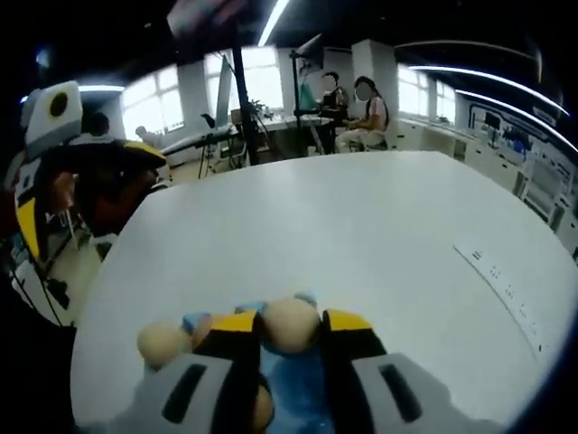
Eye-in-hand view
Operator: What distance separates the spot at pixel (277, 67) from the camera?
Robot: Around 3.072m.
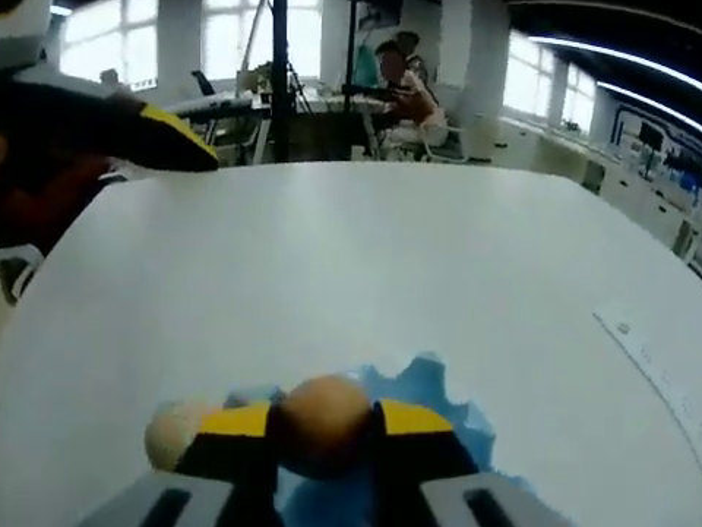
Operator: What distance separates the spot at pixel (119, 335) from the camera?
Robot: Around 0.168m.
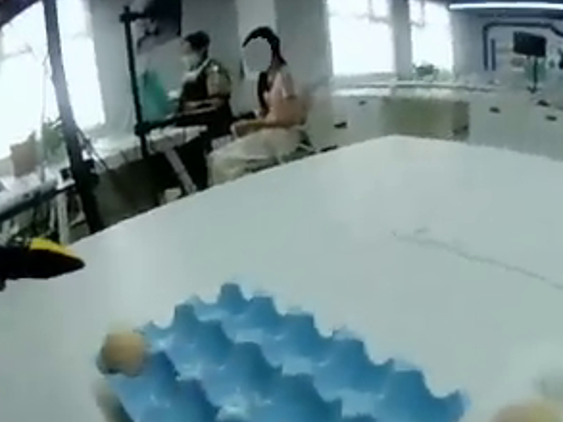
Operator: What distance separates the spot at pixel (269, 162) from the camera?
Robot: Around 2.319m.
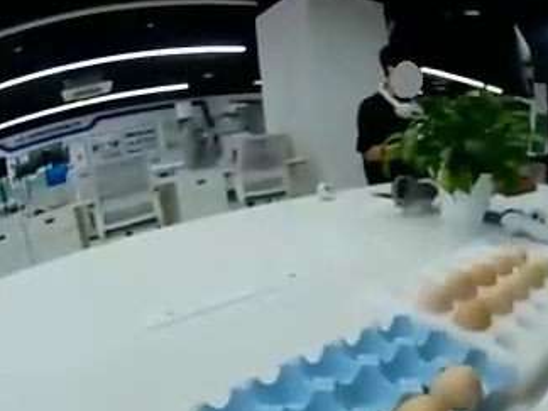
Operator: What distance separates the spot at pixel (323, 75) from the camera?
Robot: Around 3.256m.
